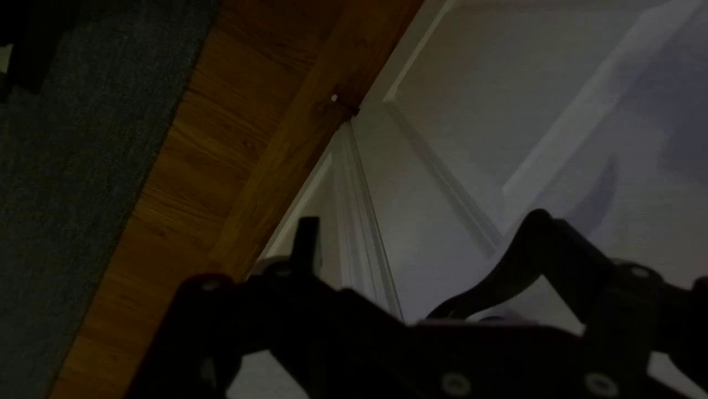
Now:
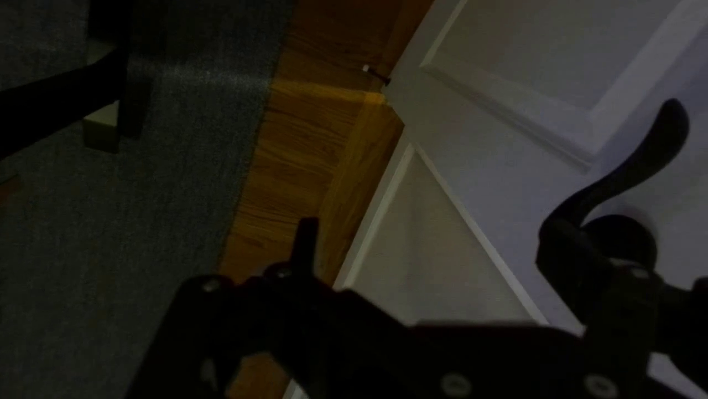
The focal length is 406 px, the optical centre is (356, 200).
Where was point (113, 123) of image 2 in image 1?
[3, 69]
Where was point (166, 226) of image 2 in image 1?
[58, 196]
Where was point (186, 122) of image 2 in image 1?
[94, 86]
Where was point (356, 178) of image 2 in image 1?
[276, 181]
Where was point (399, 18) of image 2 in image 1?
[341, 21]
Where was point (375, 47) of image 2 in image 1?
[312, 47]
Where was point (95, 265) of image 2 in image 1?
out of view
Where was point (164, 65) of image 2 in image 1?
[76, 19]
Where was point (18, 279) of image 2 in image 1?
out of view
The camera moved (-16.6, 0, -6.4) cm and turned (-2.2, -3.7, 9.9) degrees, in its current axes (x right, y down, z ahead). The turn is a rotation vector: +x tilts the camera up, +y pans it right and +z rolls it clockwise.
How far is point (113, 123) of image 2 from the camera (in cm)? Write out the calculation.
In image 1: (3, 69)
Lens distortion: small
Without the rotation = (3, 69) rotated by (2.2, 3.7, -9.9) degrees = (26, 117)
Parallax in x = 26 - 113 = -87 px
Pixels from centre = 26 - 356 = -330 px
Depth = (focal length * move right - pixels from centre * move ahead) / parallax = (406 * (-16.6) - (-330) * (-6.4)) / (-87) = (-6739.6 - 2112) / (-87) = -8851.6 / (-87) = 101.7 cm
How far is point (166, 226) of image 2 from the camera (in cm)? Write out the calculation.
In image 1: (58, 196)
Lens distortion: small
Without the rotation = (58, 196) rotated by (2.2, 3.7, -9.9) degrees = (99, 228)
Parallax in x = 99 - 166 = -67 px
Pixels from centre = 99 - 356 = -257 px
Depth = (focal length * move right - pixels from centre * move ahead) / parallax = (406 * (-16.6) - (-257) * (-6.4)) / (-67) = (-6739.6 - 1644.8) / (-67) = -8384.4 / (-67) = 125.1 cm
